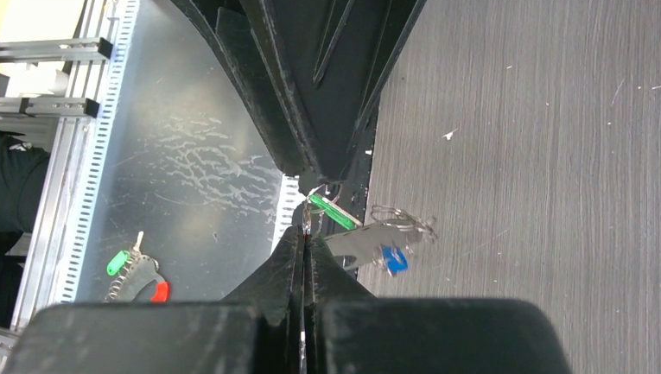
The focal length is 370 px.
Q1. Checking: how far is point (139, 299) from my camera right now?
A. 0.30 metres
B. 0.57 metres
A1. B.

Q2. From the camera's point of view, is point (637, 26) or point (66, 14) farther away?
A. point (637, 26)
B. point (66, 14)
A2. B.

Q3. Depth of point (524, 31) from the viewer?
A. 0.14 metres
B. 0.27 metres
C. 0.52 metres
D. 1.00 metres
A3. C.

